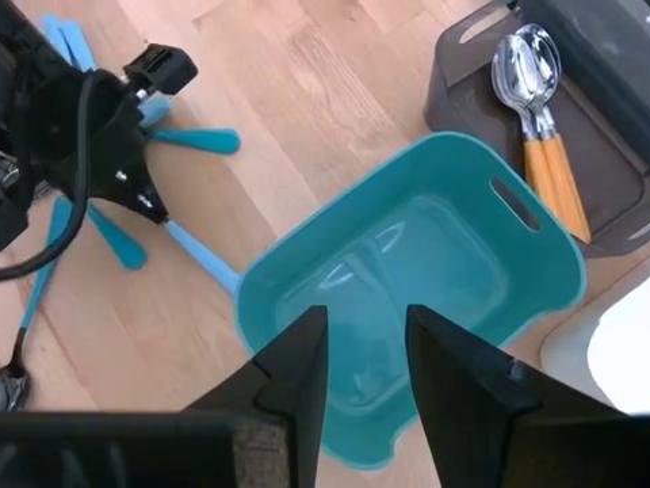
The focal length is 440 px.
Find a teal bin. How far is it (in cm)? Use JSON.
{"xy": [421, 239], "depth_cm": 35.8}
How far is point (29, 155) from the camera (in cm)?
25.8
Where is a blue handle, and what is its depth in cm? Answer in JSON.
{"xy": [129, 251], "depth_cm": 35.8}
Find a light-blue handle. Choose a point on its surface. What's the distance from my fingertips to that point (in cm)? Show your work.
Where the fingertips would meet: pixel (365, 322), depth ≈ 10.9 cm
Light-blue handle: pixel (207, 140), depth ≈ 37.8 cm
Ahead = object depth - fingertip depth = 37.8 - 10.9 = 26.9 cm
Right of the fingertips ≈ -11.0 cm
Down from the fingertips ≈ -11.1 cm
Distance = √(ahead² + right² + down²) = √(26.9² + (-11.0)² + (-11.1)²) = 31.1 cm
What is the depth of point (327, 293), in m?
0.35
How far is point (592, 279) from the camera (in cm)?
35.4
